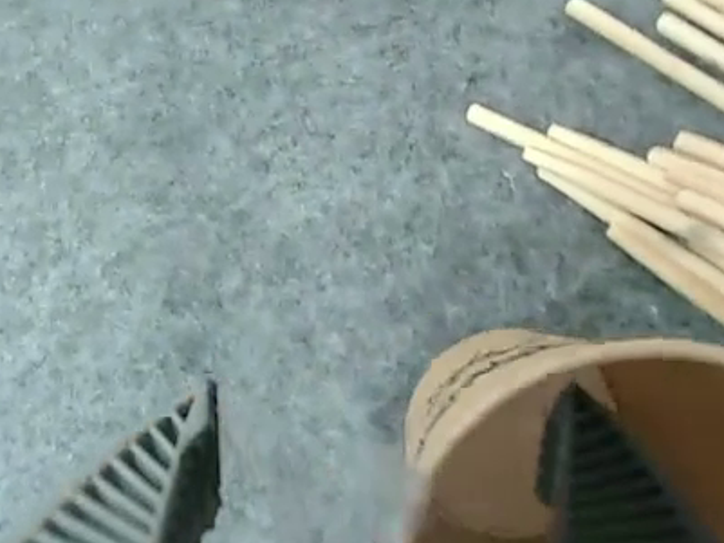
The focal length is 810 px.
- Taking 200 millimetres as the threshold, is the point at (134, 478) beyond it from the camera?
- no
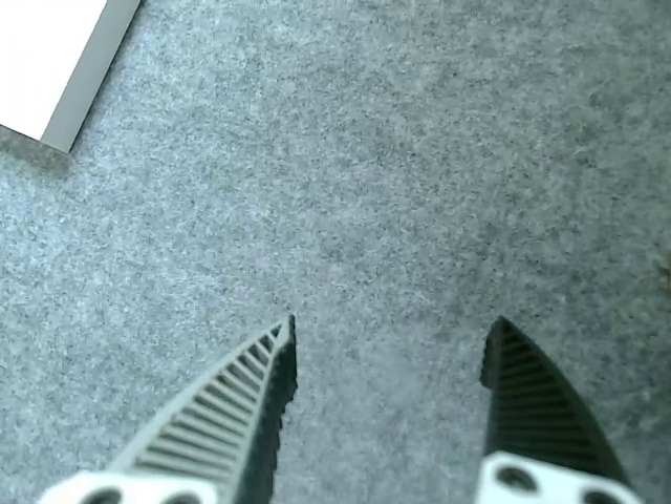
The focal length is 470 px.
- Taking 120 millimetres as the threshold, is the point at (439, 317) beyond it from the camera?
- yes
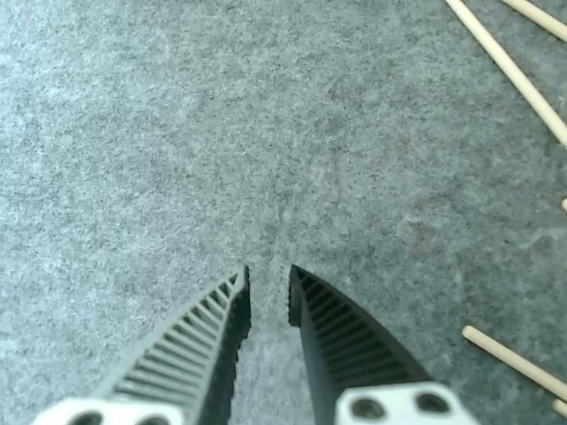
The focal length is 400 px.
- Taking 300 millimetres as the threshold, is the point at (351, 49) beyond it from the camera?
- no
